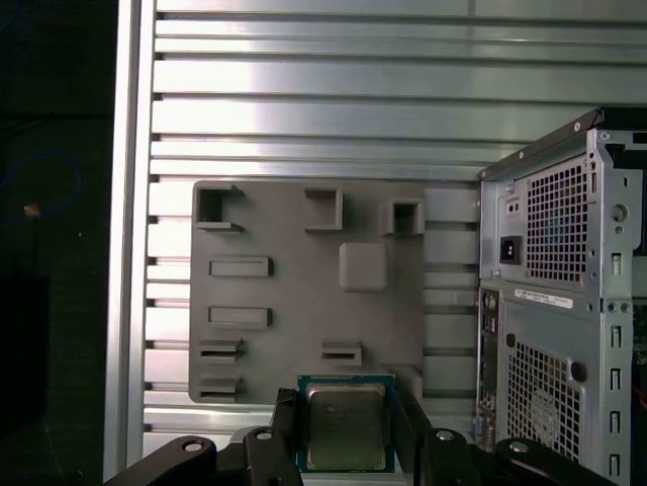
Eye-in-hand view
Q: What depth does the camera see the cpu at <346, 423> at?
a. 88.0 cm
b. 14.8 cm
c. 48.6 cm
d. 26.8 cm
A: b
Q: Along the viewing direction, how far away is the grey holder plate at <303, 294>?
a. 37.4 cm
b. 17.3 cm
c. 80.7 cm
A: a
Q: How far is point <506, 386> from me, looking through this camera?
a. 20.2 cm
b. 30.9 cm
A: b
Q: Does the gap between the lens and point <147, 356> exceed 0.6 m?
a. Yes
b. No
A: b
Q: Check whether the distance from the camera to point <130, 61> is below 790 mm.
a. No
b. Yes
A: b
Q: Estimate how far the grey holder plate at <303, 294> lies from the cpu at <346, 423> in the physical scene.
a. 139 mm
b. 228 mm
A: b
